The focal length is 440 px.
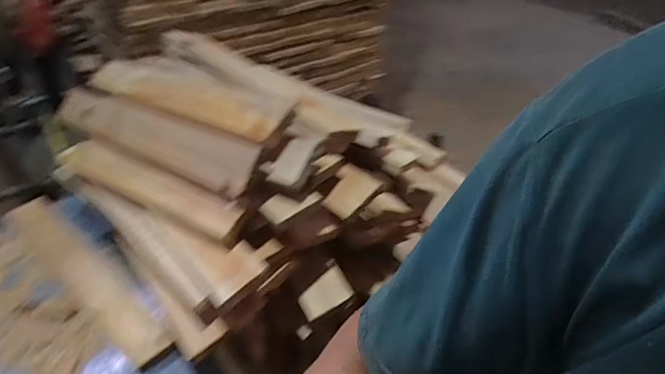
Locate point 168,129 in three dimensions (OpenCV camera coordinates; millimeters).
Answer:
(-268, -95, 718)

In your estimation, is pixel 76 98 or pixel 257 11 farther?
pixel 257 11

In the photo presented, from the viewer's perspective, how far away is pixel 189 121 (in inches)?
27.35

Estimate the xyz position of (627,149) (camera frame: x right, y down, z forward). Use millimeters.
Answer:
(110, -14, 160)

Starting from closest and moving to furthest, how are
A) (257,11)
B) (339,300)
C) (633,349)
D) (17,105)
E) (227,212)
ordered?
(633,349) < (227,212) < (339,300) < (17,105) < (257,11)

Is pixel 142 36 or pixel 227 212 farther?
pixel 142 36

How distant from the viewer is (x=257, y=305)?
2.064 ft

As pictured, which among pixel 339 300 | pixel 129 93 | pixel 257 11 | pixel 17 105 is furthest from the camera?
pixel 257 11

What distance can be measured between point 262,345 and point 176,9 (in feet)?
4.486

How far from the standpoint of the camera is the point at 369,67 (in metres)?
2.260

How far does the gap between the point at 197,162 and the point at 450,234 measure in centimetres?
48.8

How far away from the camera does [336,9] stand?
1885 mm

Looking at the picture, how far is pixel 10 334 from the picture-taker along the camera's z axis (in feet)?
2.288

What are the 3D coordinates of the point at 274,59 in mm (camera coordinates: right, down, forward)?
(-239, -529, 1809)

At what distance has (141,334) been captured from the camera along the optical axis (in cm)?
68.1

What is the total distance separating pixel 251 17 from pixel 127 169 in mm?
1119

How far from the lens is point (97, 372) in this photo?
64.4cm

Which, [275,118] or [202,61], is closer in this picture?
[275,118]

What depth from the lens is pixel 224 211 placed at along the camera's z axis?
1.909ft

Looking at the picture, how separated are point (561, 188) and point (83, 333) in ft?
2.450

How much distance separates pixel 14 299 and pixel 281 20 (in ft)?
4.315

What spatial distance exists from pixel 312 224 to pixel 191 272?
0.180 m

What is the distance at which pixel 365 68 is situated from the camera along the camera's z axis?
2.247m
